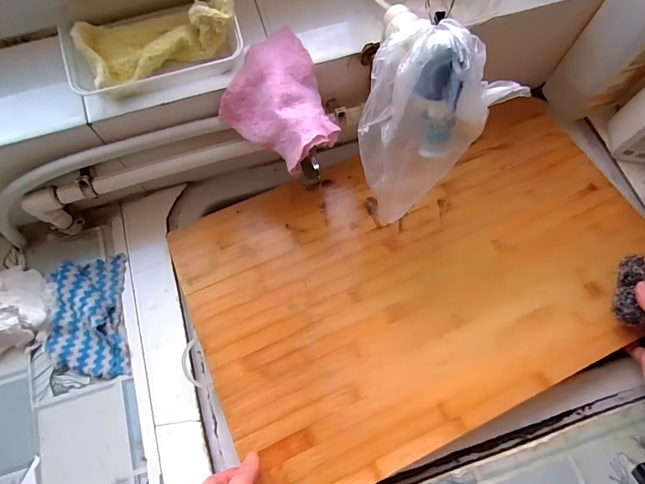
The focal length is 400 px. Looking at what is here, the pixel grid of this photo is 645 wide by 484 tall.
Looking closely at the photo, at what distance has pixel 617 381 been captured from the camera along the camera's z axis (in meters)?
0.459

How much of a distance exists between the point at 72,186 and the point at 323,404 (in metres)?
0.366

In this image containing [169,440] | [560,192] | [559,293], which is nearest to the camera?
[169,440]

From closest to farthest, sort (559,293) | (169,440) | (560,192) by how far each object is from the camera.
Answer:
(169,440) < (559,293) < (560,192)

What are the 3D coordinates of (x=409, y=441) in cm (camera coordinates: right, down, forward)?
(8.7, 20.0, 40.1)

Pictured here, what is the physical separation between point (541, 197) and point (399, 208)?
9.04 inches

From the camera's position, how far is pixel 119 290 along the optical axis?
479mm

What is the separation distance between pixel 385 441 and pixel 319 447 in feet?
0.217

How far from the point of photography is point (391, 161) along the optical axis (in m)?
0.363

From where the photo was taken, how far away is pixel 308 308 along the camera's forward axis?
0.450 meters

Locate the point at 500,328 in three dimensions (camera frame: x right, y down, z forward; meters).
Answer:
(0.200, 0.098, 0.451)

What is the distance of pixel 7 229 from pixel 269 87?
1.166 ft

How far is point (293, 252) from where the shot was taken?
486mm

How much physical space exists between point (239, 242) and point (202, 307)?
0.091m

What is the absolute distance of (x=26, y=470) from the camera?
41.3 centimetres

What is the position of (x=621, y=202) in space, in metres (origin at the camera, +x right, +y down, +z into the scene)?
(0.381, -0.051, 0.514)

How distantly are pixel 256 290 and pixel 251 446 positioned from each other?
0.533ft

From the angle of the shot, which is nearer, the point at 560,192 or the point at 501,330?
the point at 501,330

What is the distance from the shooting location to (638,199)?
1.774 ft

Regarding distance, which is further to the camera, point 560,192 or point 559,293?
point 560,192

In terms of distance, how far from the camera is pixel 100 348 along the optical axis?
451mm

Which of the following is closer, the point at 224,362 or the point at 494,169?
the point at 224,362

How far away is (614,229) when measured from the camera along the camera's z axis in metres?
0.497
